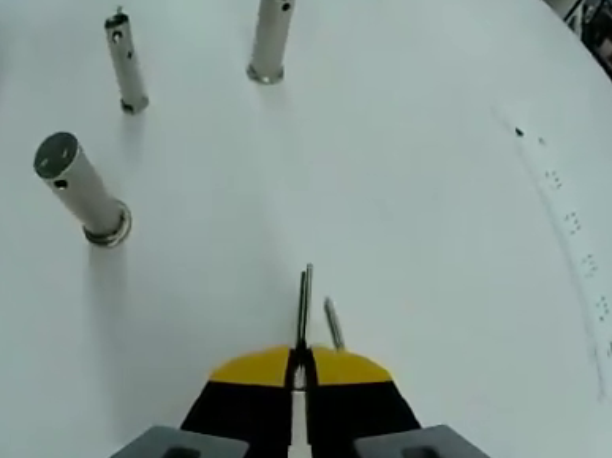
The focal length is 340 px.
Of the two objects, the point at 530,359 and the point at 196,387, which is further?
the point at 530,359

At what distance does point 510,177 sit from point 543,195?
0.042 metres

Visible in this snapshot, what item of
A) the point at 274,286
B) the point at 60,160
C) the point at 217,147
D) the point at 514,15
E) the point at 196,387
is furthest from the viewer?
the point at 514,15

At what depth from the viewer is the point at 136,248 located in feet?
0.484

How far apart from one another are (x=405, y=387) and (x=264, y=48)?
205 millimetres

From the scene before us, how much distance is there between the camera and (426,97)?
23.6 cm

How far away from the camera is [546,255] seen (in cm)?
20.7

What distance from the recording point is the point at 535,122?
0.270m

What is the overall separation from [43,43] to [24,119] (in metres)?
0.088

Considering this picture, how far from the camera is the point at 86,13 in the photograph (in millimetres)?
199

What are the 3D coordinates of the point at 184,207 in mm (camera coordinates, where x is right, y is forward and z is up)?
(-61, 161, 10)

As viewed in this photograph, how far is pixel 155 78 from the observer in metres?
0.187

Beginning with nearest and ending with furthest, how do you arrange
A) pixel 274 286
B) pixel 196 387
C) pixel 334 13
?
1. pixel 196 387
2. pixel 274 286
3. pixel 334 13

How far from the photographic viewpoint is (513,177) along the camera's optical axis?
0.745ft

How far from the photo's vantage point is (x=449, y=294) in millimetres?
177

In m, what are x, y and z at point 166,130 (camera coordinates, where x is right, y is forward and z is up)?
(-0.079, 0.175, 0.056)

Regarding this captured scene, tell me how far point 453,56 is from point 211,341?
315 mm

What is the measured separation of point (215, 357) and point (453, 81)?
0.277 m

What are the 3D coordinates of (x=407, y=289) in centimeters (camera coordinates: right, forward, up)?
(5.4, 17.2, -3.3)

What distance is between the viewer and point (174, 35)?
0.205 metres

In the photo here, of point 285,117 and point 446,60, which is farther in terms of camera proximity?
point 446,60

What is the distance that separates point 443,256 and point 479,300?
3.7 cm

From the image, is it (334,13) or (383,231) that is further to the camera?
(334,13)
